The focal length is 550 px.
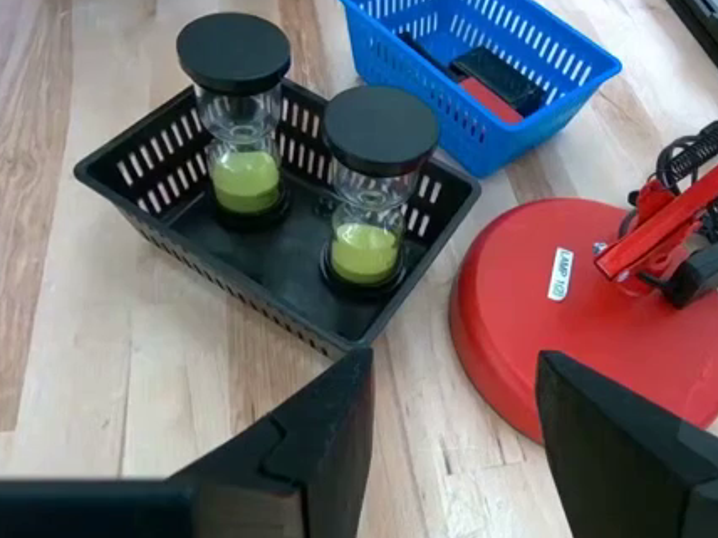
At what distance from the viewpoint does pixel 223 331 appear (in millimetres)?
273

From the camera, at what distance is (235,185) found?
282mm

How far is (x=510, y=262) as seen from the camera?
27.6 cm

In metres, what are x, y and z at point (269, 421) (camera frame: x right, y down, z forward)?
(-0.012, 0.021, 0.075)

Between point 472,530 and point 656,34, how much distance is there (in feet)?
1.458

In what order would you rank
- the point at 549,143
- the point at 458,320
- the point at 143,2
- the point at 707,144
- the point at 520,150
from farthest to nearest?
1. the point at 143,2
2. the point at 549,143
3. the point at 520,150
4. the point at 458,320
5. the point at 707,144

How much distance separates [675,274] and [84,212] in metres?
0.309

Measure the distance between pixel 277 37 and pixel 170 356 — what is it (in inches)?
6.03

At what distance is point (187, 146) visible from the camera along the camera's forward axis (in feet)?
0.959

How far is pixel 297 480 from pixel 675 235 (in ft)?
0.719

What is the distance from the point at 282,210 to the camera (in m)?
0.308

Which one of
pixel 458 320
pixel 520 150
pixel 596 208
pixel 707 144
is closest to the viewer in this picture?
pixel 707 144

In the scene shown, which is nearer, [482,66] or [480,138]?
[480,138]

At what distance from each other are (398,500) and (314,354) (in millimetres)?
79

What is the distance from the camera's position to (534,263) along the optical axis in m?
0.276

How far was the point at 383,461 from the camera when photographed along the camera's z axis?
0.243 meters

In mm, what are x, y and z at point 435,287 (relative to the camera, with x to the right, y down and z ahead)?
(42, 10, 297)

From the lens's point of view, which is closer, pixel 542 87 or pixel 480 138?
pixel 480 138

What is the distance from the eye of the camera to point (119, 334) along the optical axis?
269 mm

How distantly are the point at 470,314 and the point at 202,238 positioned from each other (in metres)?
0.148

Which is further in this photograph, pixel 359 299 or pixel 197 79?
pixel 359 299

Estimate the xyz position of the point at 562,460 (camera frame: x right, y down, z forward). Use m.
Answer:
(0.034, 0.032, 0.088)

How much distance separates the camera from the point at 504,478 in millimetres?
241
